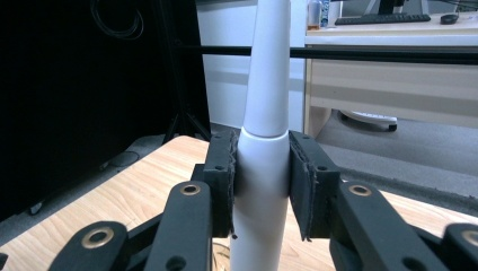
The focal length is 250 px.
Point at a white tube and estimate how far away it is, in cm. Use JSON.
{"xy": [260, 188], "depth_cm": 9.0}
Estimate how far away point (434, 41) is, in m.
0.965
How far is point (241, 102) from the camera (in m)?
1.643
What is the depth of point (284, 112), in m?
0.084
